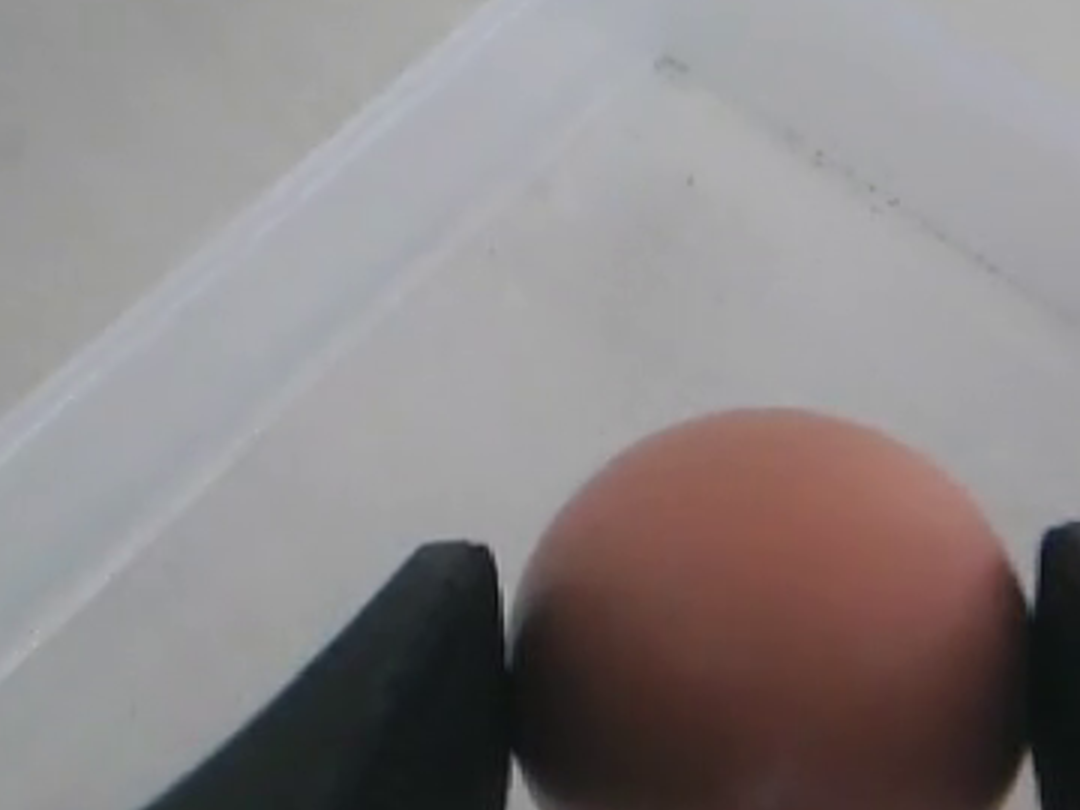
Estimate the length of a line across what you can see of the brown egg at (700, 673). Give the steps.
Physical size ≈ 3.8 cm
Edges: (514, 673), (1021, 673)
Apparent size = 1021 − 514 = 507 px
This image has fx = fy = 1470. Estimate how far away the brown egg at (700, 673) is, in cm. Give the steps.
Distance from the camera = focal length × physical size / apparent size = 1470 × 3.8 / 507 = 11.0 cm
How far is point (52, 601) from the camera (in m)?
0.285
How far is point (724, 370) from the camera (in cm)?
31.7
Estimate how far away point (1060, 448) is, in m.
0.315
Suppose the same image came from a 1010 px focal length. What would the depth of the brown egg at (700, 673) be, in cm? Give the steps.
Distance from the camera = focal length × physical size / apparent size = 1010 × 3.8 / 507 = 7.6 cm
